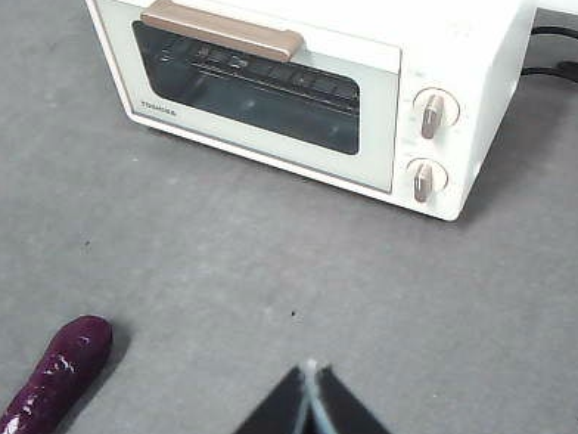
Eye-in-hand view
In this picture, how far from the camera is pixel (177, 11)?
56.1 centimeters
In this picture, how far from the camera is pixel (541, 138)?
70.6 centimeters
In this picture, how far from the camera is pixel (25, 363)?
56.8 centimeters
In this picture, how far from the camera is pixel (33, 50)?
84.6 centimeters
